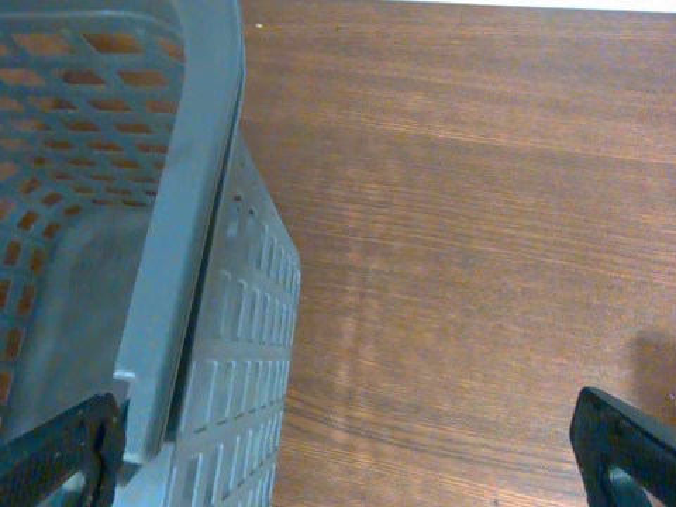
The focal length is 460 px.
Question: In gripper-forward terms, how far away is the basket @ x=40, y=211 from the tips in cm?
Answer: 27.7 centimeters more.

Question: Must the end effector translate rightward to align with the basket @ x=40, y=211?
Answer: no

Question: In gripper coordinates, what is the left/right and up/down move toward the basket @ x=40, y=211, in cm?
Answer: It's 25.5 centimeters to the left and 6.0 centimeters down in the gripper's frame.

